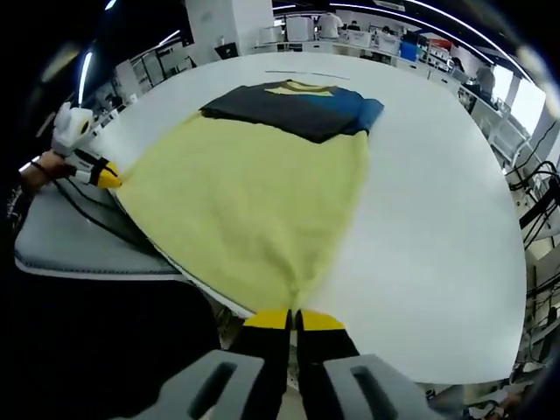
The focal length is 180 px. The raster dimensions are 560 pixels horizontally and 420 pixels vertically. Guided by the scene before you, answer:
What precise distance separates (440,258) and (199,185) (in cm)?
26.7

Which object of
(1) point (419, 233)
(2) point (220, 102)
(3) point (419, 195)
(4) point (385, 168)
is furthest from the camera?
(2) point (220, 102)

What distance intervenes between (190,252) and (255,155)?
0.131 metres

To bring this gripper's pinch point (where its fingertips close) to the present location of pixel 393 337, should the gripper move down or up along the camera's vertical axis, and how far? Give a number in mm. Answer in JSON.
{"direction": "down", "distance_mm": 32}

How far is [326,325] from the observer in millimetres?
87

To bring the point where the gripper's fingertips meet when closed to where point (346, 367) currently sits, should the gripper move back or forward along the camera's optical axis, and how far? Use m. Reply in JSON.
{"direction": "back", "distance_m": 0.077}

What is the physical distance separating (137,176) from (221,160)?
6.73 inches

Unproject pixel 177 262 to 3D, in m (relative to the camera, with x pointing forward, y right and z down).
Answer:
(0.147, -0.105, 0.037)

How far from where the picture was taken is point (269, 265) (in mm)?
137

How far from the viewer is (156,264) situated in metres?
0.145

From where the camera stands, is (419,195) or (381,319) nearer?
(381,319)

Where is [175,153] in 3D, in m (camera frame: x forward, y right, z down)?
(0.238, -0.182, -0.111)

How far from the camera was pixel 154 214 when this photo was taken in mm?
178

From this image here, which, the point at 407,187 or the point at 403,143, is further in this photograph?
the point at 403,143

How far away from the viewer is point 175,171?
214 millimetres

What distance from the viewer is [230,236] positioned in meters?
0.153

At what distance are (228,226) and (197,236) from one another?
34 mm

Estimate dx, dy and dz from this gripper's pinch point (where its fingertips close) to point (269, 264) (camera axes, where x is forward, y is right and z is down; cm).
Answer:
(1.0, -2.6, -2.4)

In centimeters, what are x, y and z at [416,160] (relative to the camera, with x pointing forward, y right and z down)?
(19.5, 17.0, -8.5)

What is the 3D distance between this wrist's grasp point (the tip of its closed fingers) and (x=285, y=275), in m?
0.023

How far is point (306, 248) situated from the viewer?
14.3 cm

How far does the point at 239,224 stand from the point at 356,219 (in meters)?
0.104

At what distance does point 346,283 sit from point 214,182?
166mm

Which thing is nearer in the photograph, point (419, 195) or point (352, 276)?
point (352, 276)

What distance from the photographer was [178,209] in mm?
178

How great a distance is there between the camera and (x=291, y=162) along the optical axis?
0.193 m

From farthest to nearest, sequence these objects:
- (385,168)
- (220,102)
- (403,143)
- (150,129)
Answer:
(150,129) > (220,102) > (403,143) > (385,168)
